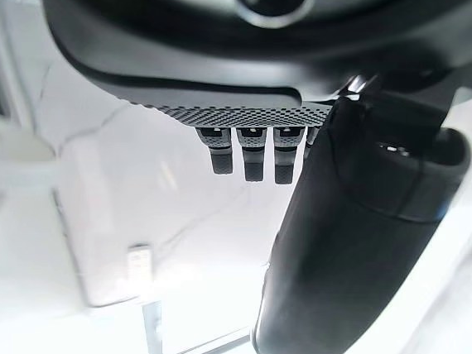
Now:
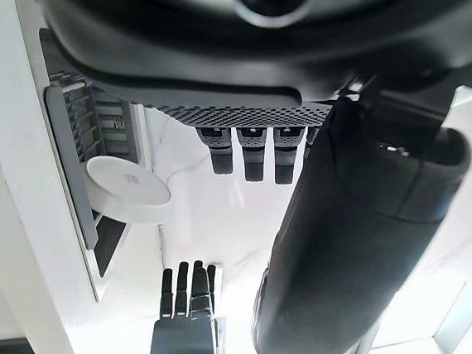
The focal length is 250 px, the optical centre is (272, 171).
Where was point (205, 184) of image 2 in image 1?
[116, 154]
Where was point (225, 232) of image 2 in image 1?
[149, 210]
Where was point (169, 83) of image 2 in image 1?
on the gripper
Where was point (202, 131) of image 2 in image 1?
on the gripper
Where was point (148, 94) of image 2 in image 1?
on the gripper
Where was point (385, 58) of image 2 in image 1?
on the gripper
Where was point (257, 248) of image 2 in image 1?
[189, 223]
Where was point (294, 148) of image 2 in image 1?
on the gripper
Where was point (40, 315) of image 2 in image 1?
out of view
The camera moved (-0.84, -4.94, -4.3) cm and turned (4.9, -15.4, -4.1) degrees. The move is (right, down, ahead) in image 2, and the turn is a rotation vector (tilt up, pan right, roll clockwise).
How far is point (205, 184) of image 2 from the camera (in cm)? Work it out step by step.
Match in image 1: (116, 154)
Lens distortion: small
Corrected for the turn = (116, 154) rotated by (-4.9, 15.4, 4.1) degrees = (199, 169)
Shift in y = 169 - 184 = -15 px
Pixels from centre = 169 - 171 = -2 px
Depth = (focal length * move down - pixels from centre * move ahead) / shift = (250 * (-4.94) - (-2) * (-4.3)) / (-15) = (-1235 - 8.6) / (-15) = -1243.6 / (-15) = 82.9 cm
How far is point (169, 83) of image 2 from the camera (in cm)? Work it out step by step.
Match in image 1: it moves with the camera, so can't triangulate
Estimated depth ≈ 6.4 cm
